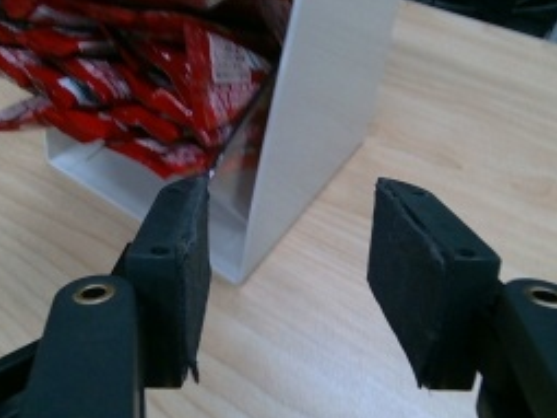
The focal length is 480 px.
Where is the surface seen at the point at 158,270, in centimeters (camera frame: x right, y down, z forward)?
(-1.9, 0.9, 7.2)

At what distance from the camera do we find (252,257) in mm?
214

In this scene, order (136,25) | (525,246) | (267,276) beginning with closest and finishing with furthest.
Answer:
1. (136,25)
2. (267,276)
3. (525,246)

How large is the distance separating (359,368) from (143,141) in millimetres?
125

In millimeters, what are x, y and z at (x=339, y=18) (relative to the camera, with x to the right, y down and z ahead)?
(22, -70, 174)

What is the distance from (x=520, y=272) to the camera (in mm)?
233

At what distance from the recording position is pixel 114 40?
15.5 centimetres

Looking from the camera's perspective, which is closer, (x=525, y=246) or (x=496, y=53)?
(x=525, y=246)

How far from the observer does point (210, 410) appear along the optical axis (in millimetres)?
183

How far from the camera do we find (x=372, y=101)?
0.864 feet

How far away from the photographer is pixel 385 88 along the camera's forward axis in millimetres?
326

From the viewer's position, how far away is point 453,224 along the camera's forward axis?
0.08 meters

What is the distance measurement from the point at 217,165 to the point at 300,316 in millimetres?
87

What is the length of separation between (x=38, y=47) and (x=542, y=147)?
0.914ft

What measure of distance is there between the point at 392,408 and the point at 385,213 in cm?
11.9

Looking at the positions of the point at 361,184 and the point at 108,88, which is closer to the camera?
the point at 108,88

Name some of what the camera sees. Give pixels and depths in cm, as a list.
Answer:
- red sachets (108, 79): 15.4 cm
- white box (337, 71): 19.7 cm

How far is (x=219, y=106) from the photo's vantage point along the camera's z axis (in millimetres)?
140
